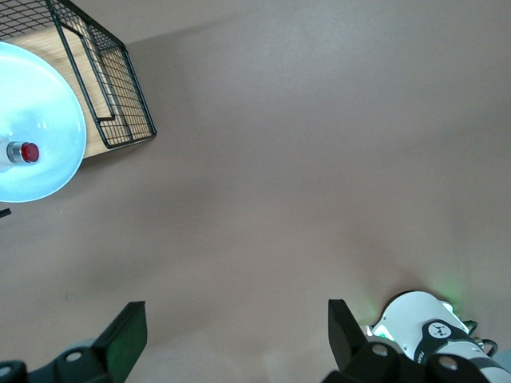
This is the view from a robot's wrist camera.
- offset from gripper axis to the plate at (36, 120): Left by 25.8 centimetres and up by 12.3 centimetres
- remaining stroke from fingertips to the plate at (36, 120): 22.9 centimetres
